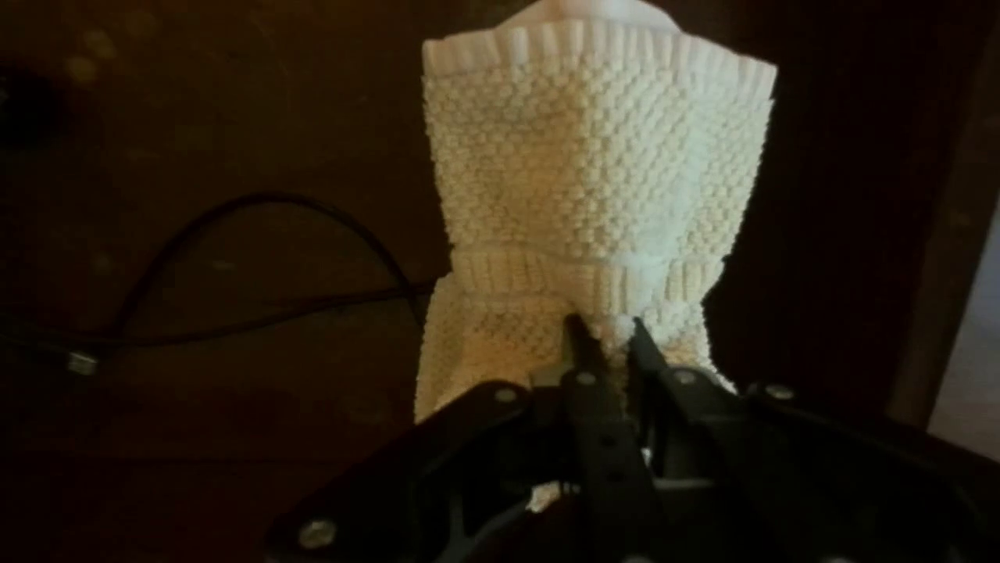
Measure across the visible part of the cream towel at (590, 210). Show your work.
True size ≈ 9.1 cm
Edges: (442, 207), (741, 215)
Size in pixels = √((741 - 442)² + (215 - 207)²) = 299 px
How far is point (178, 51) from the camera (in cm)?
29.4
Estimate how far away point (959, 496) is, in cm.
9.2
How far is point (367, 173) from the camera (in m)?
0.317
